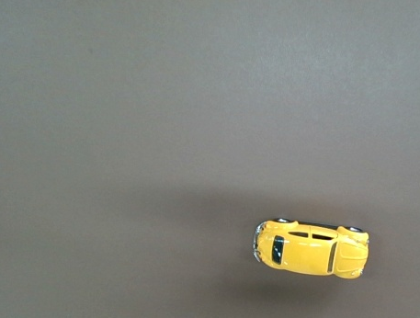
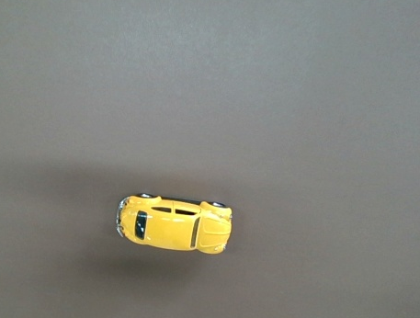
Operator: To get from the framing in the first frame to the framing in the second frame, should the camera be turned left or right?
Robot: Right
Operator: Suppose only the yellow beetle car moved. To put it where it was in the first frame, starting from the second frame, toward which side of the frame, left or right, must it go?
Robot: Right
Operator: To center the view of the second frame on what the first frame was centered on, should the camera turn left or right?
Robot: Left
